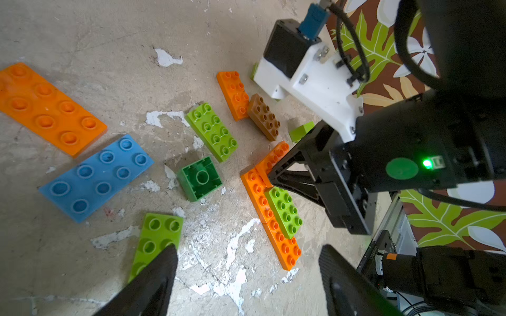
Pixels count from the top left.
- the blue brick at x=81, y=190 depth estimate: 12.7 cm
- lateral correction for the lime brick at x=278, y=196: right
- offset from gripper axis to the blue brick at x=81, y=190: left: 12.1 cm / up: 1.0 cm
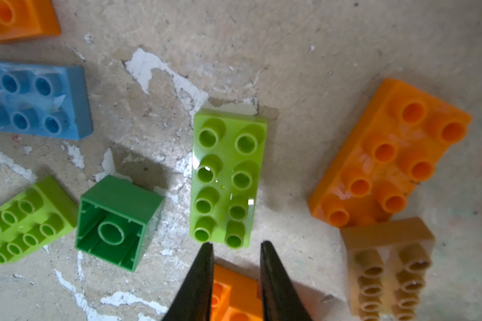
- the lime green brick at x=228, y=145 depth estimate: 9.2 cm
- lateral correction for the blue brick at x=8, y=97: left
- offset from gripper axis to the orange brick at x=409, y=127: right: 6.5 cm / up: 5.4 cm
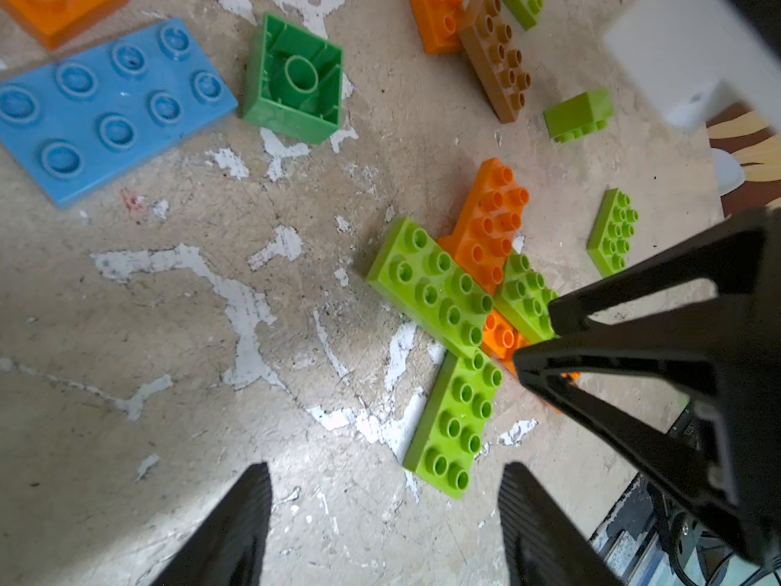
- the green square at x=295, y=77 depth estimate: 15.1 cm
- lateral correction for the green square at x=295, y=77: left
- offset from gripper axis to the blue brick at x=82, y=118: left: 8.9 cm / up: 7.1 cm
